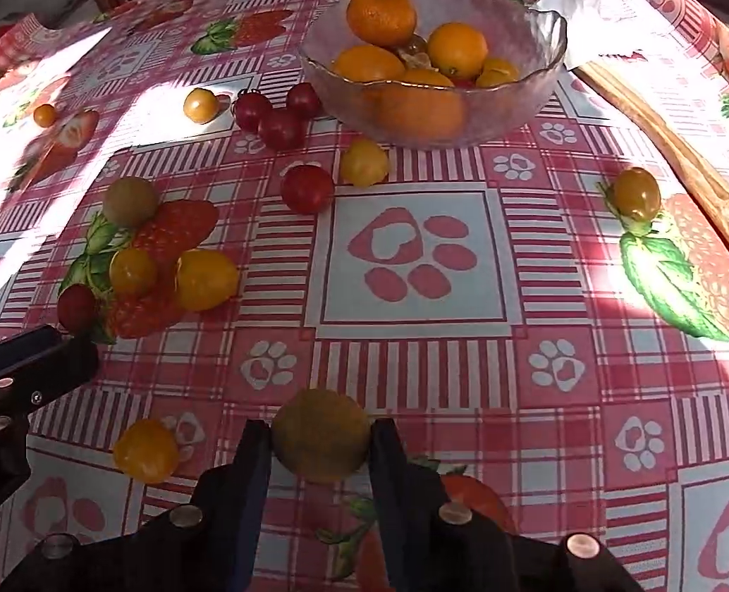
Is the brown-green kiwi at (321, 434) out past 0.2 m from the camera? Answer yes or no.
no
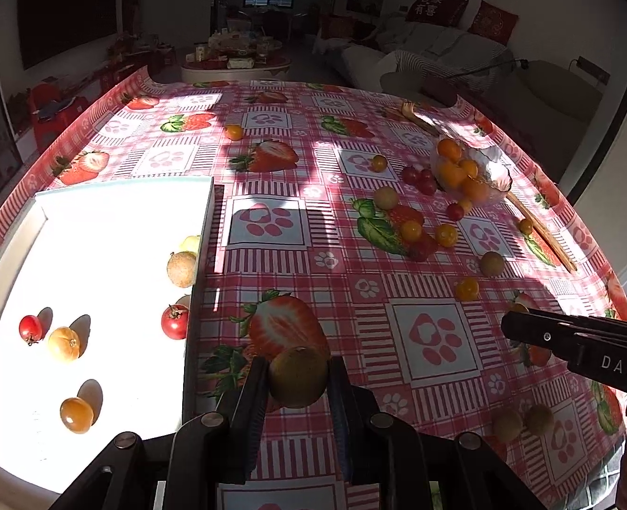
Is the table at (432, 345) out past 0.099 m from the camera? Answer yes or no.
yes
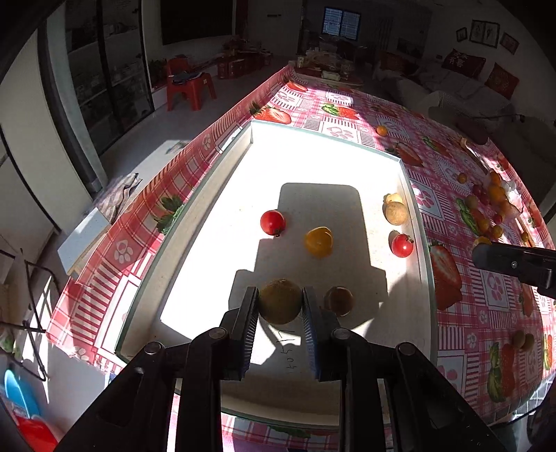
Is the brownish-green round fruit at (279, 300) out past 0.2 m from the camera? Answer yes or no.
no
